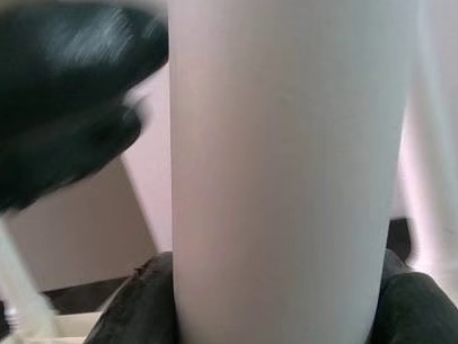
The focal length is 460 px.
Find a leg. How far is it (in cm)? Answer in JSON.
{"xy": [283, 190], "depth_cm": 5.9}
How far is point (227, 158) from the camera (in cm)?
6.0
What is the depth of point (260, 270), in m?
0.062
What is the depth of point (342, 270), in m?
0.063
